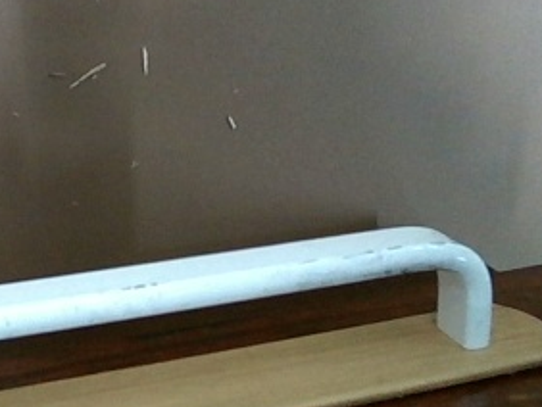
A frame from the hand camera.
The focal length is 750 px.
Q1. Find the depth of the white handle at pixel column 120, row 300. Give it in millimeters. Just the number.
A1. 156

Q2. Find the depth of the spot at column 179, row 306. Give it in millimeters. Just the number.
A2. 162

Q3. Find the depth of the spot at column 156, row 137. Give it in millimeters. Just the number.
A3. 310

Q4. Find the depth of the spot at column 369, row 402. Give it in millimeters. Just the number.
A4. 190

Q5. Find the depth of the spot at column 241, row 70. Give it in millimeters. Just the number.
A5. 315

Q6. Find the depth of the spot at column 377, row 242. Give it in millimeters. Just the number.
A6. 187

